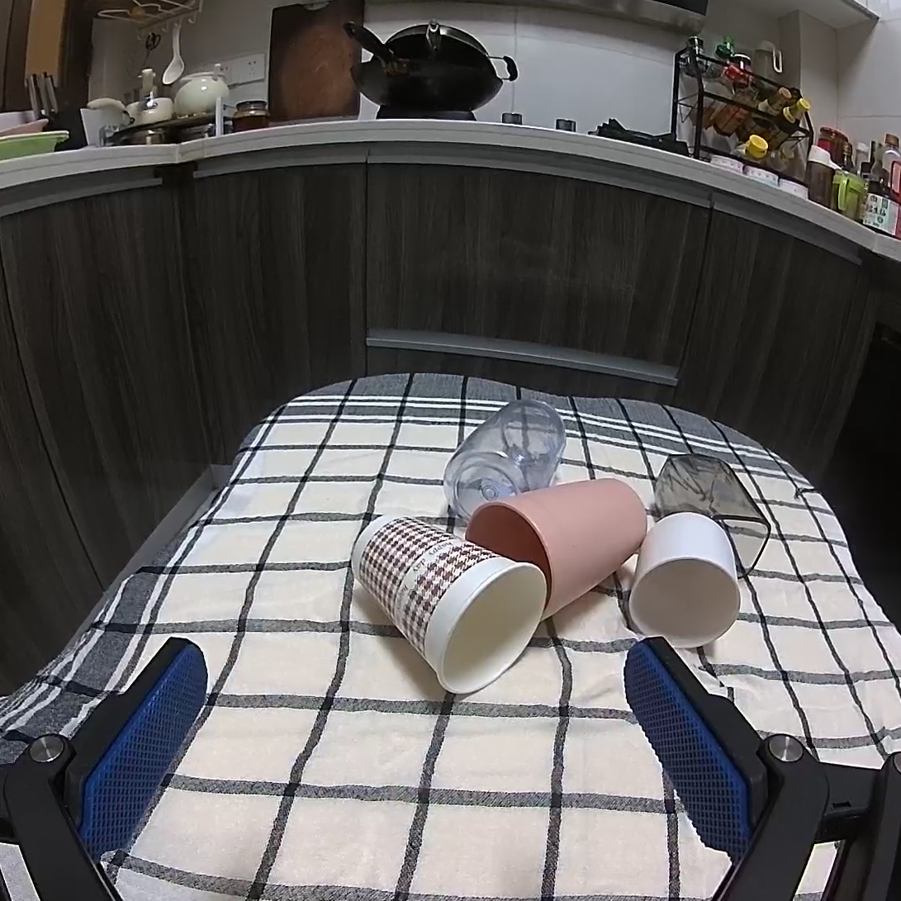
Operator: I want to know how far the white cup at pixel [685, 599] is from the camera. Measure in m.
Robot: 0.26
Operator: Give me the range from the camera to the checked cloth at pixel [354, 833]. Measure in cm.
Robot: 18
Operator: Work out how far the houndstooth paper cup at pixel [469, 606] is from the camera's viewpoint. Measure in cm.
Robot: 22
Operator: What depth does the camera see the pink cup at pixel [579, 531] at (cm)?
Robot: 27
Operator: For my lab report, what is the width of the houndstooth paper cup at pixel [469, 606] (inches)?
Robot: 2
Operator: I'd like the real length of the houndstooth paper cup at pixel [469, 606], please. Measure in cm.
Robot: 10
